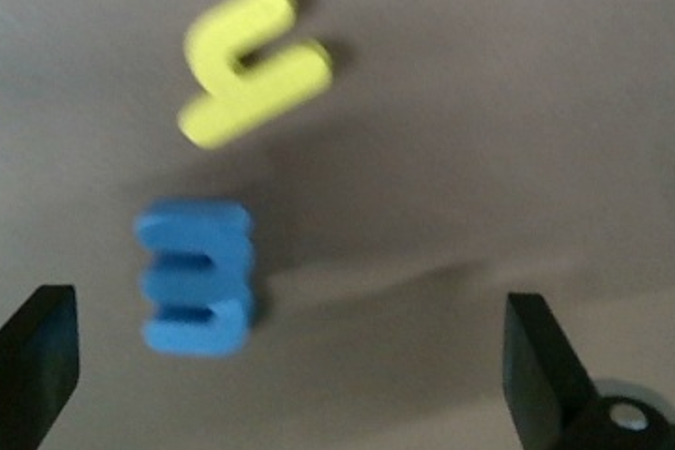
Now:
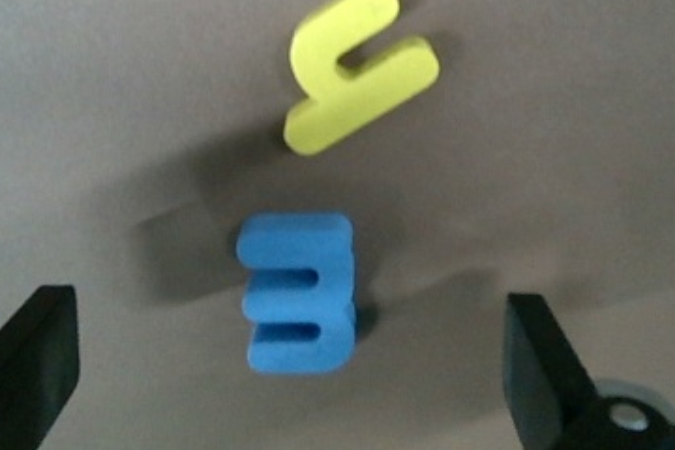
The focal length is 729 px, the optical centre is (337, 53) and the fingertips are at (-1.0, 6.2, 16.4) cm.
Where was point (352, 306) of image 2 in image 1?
[248, 292]
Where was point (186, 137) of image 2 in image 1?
[99, 125]
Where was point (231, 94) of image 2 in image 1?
[142, 86]
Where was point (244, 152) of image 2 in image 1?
[156, 143]
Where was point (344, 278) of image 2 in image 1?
[238, 265]
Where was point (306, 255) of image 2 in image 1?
[202, 242]
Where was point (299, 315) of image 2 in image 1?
[192, 299]
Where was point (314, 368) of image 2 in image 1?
[208, 350]
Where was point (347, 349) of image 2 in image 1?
[241, 334]
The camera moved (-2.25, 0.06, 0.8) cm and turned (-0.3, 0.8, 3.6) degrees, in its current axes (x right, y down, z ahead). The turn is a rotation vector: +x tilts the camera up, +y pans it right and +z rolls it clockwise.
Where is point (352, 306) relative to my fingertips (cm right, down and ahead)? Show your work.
Match in image 1: (248, 292)
Lens distortion: small
With the camera's turn undone = (248, 292) rotated by (0.3, -0.8, -3.6) degrees = (253, 294)
Shift in x = 253 − 352 = -99 px
Pixels from centre = 253 − 337 = -84 px
Depth = (focal length × move right − pixels from centre × move ahead) ÷ shift = (729 × (-2.25) − (-84) × 0.8) ÷ (-99) = (-1640.25 − (-67.2)) ÷ (-99) = -1573.05 ÷ (-99) = 15.9 cm
Right of the camera = (x − centre x) × depth ÷ focal length = (352 − 337) × 15.9 ÷ 729 = 0.3 cm
Down from the camera = (y − centre y) × depth ÷ focal length = (306 − 53) × 15.9 ÷ 729 = 5.5 cm
From the fingertips = (right, down, depth) − fingertips = (0.3, 5.5, 15.9) − (-1.0, 6.2, 16.4) = (1.3, -0.7, -0.5) cm
Between the fingers? yes
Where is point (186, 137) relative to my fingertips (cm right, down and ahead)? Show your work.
Match in image 1: (99, 125)
Lens distortion: small
With the camera's turn undone = (99, 125) rotated by (0.3, -0.8, -3.6) degrees = (93, 137)
Shift in x = 93 − 186 = -93 px
Pixels from centre = 93 − 337 = -244 px
Depth = (focal length × move right − pixels from centre × move ahead) ÷ shift = (729 × (-2.25) − (-244) × 0.8) ÷ (-93) = (-1640.25 − (-195.2)) ÷ (-93) = -1445.05 ÷ (-93) = 15.5 cm
Right of the camera = (x − centre x) × depth ÷ focal length = (186 − 337) × 15.5 ÷ 729 = -3.2 cm
Down from the camera = (y − centre y) × depth ÷ focal length = (137 − 53) × 15.5 ÷ 729 = 1.8 cm
From the fingertips = (right, down, depth) − fingertips = (-3.2, 1.8, 15.5) − (-1.0, 6.2, 16.4) = (-2.2, -4.4, -0.9) cm
Between the fingers? no
